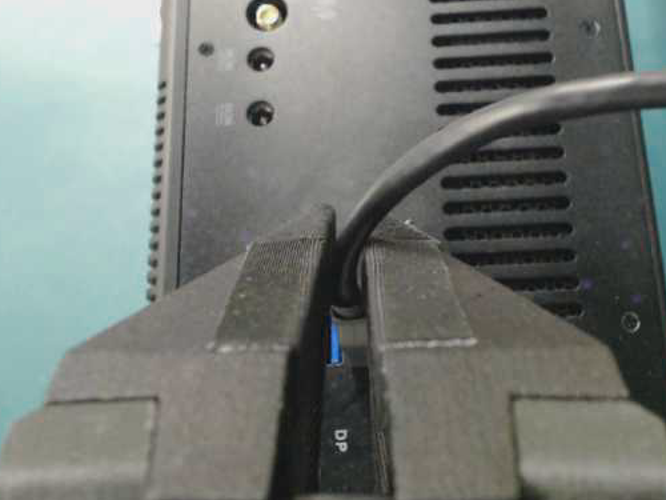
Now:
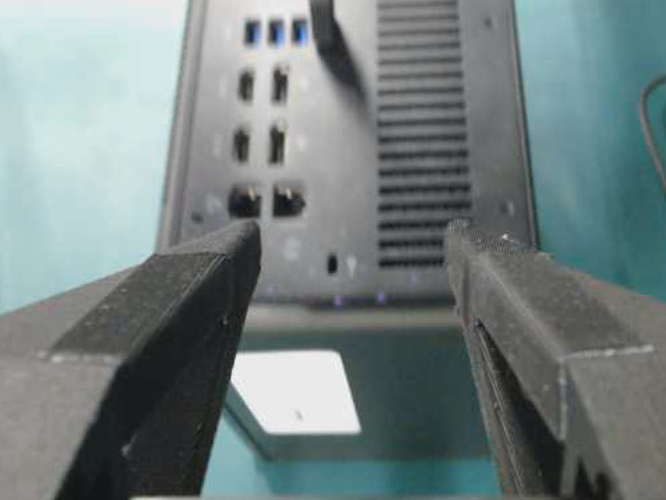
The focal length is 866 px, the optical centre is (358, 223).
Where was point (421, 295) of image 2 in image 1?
out of view
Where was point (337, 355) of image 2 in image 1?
out of view
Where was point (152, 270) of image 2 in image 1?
on the gripper
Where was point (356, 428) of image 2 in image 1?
out of view
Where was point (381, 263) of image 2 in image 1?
out of view
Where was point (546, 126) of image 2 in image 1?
hidden
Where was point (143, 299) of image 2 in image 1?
on the gripper
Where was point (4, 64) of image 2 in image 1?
out of view
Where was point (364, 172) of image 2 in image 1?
out of view
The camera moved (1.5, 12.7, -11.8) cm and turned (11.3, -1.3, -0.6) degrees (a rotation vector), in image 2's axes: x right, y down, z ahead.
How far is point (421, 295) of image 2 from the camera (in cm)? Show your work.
In image 1: out of view, so can't triangulate
Depth: about 26.8 cm
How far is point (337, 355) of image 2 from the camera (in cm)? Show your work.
In image 1: out of view, so can't triangulate
Depth: about 28.7 cm
